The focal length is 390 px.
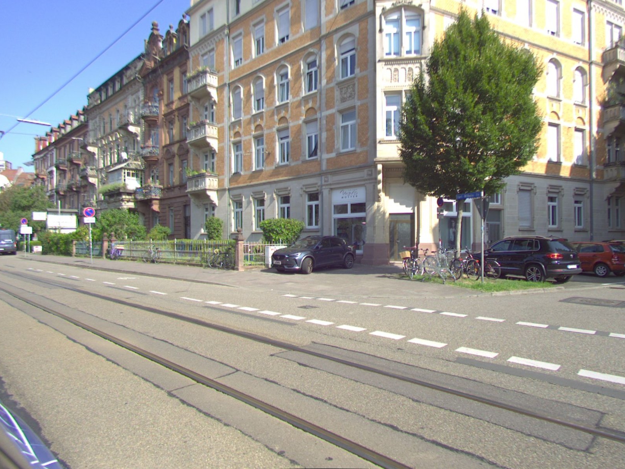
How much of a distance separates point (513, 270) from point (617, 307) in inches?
233

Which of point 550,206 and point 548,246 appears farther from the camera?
point 550,206

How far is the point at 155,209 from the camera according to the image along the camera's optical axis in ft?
117

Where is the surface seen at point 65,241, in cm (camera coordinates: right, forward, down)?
(-2171, 3523, 58)

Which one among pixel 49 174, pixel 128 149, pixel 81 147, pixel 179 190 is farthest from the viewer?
pixel 49 174

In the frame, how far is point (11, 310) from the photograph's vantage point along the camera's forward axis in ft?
27.8

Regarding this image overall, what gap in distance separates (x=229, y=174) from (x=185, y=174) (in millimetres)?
4361

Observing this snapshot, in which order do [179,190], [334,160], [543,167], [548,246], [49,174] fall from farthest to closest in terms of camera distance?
[49,174]
[179,190]
[543,167]
[334,160]
[548,246]

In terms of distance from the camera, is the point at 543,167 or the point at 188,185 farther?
the point at 188,185

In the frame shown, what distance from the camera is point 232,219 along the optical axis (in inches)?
1121

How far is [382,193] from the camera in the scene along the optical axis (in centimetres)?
1939

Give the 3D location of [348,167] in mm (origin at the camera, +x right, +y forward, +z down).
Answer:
(1890, 20464, -3437)

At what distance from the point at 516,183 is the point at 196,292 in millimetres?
18724

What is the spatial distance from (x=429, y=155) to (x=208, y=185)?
1994cm

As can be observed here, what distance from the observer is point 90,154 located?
162 feet

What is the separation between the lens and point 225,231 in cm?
2876

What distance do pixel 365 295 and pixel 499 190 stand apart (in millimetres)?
6718

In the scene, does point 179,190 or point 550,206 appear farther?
point 179,190

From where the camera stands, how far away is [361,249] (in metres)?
20.2

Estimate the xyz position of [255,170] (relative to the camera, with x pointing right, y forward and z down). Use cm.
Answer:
(-388, 2669, -426)

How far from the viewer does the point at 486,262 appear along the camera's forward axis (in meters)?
14.1

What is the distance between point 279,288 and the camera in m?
12.5

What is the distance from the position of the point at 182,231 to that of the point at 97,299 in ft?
79.6
